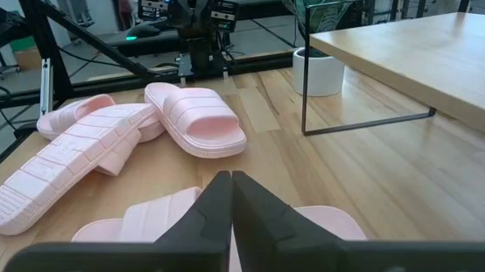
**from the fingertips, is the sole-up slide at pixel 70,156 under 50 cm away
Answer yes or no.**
Yes.

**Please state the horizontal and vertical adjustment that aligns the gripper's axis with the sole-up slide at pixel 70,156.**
17.8 cm left / 9.7 cm down.

